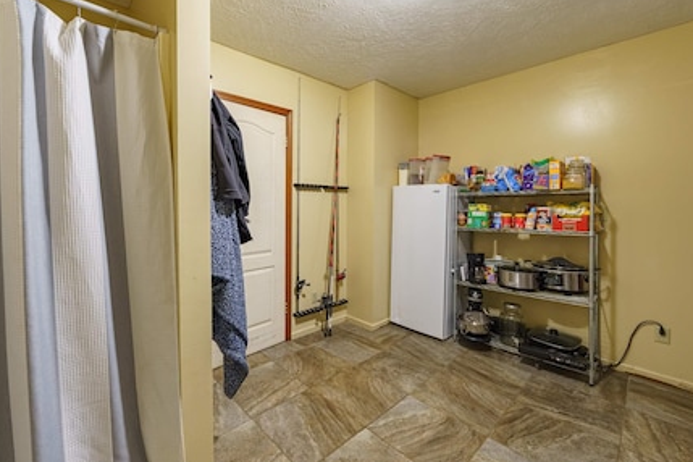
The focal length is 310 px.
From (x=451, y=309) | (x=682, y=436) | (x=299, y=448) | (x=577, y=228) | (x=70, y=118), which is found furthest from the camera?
(x=451, y=309)

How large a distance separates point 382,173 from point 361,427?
1.93 m

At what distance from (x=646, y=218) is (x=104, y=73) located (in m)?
3.09

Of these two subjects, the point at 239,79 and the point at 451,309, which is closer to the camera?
the point at 239,79

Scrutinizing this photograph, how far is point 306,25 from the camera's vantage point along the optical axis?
1.81 meters

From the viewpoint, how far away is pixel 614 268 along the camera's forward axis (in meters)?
2.45

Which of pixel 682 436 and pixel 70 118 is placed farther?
pixel 682 436

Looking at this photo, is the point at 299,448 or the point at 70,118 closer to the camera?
the point at 70,118

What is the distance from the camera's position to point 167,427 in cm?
101

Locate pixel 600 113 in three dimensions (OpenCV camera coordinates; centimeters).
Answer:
(167, -83, 240)

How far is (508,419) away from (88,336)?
1.99 m

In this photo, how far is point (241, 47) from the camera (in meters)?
2.01

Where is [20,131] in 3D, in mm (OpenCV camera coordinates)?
(-929, -281, 703)

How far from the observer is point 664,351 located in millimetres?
2345

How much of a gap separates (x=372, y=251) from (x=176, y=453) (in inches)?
81.2

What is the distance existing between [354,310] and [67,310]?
2401 mm

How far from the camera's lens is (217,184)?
1.19 metres

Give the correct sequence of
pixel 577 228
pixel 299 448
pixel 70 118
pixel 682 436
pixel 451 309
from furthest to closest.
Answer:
pixel 451 309
pixel 577 228
pixel 682 436
pixel 299 448
pixel 70 118

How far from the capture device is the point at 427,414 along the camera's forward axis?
71.4 inches

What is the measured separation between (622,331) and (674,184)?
992 millimetres

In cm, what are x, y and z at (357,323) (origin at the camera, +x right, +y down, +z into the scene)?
(2, 84, 298)

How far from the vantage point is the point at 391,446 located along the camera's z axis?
156 cm

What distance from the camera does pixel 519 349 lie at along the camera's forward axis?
249 centimetres
